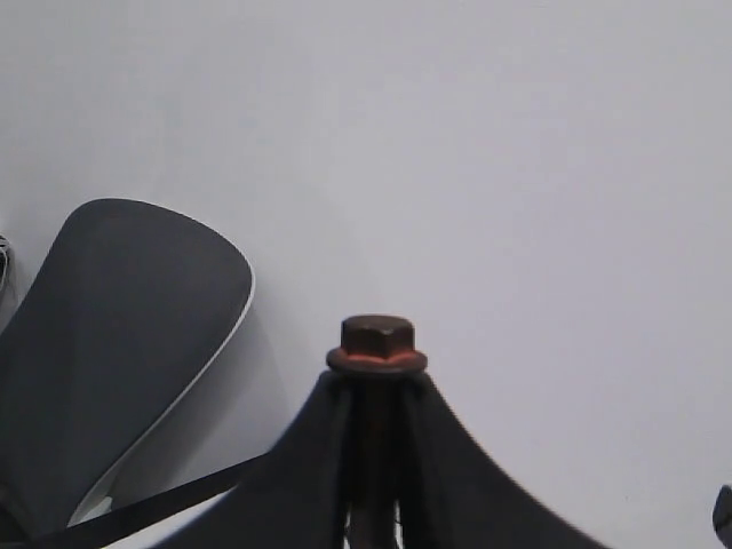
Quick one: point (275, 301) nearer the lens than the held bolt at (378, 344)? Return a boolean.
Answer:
false
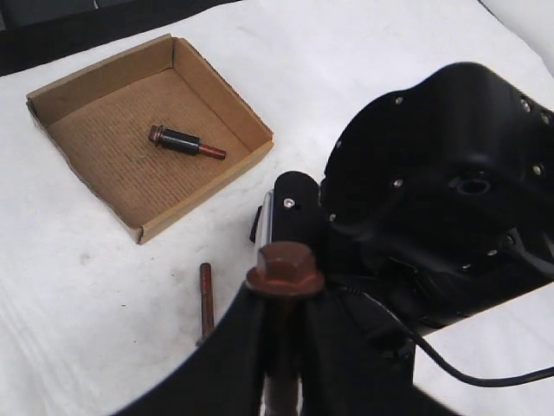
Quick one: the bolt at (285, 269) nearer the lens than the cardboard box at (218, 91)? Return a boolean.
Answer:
true
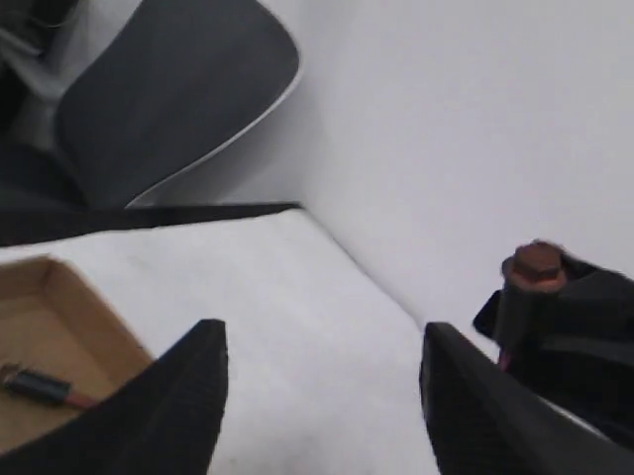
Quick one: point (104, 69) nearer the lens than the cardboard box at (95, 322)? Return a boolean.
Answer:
false
